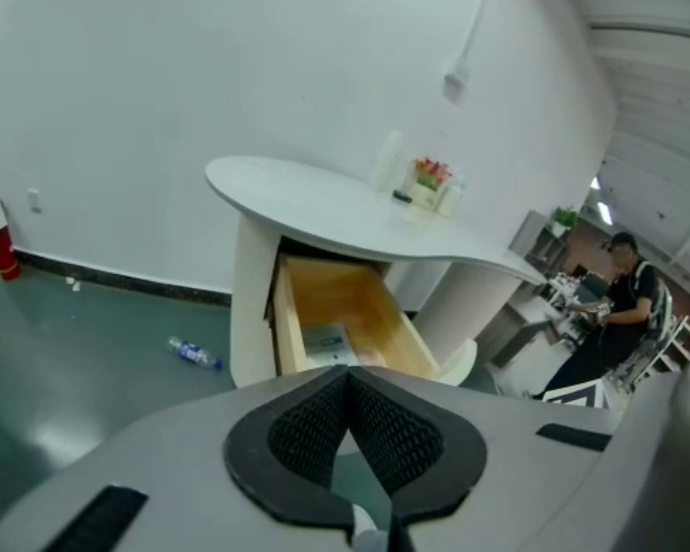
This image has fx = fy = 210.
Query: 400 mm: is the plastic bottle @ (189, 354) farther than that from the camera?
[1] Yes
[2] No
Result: [1] Yes
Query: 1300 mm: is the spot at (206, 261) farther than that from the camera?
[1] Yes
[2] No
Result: [2] No
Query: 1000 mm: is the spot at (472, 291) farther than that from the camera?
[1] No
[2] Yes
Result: [1] No
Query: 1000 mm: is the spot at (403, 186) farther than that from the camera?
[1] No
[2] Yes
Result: [1] No
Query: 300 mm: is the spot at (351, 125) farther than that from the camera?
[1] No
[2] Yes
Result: [2] Yes
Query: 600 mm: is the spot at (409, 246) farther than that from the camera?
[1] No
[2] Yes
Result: [1] No
